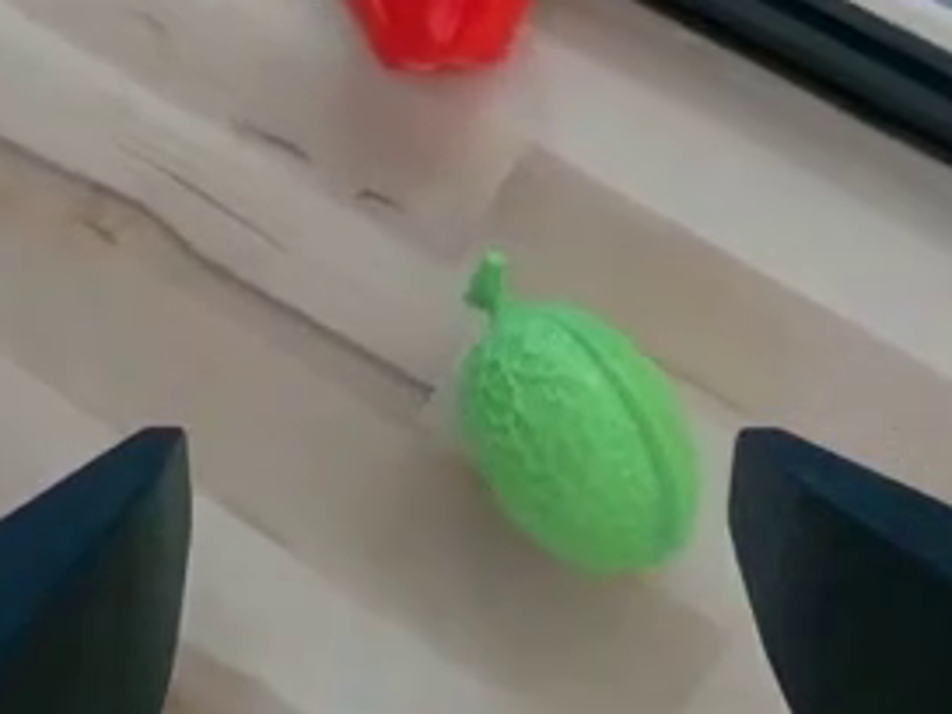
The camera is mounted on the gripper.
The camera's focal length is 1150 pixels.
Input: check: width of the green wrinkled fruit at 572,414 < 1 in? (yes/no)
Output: no
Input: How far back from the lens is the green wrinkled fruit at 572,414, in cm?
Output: 26.3 cm
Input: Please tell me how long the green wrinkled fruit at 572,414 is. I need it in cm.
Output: 6.7 cm
